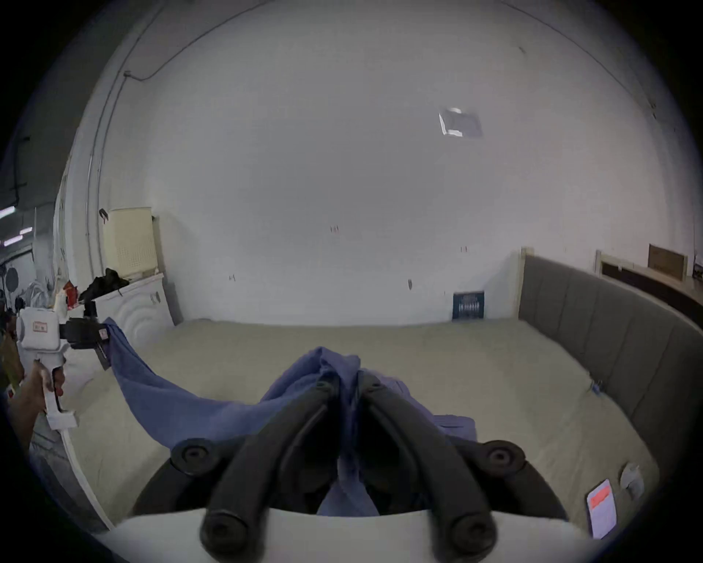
How far does the camera sit from the spot at pixel (196, 310)?
119.1 centimeters
Q: distance between the spot at pixel (285, 294) and the spot at pixel (196, 310)?
76.7 centimeters
Tell me the distance between the camera and the spot at pixel (339, 205).
91.7 centimeters
Can you measure the spot at pixel (506, 250) to the spot at pixel (503, 292)?
22.3 centimeters
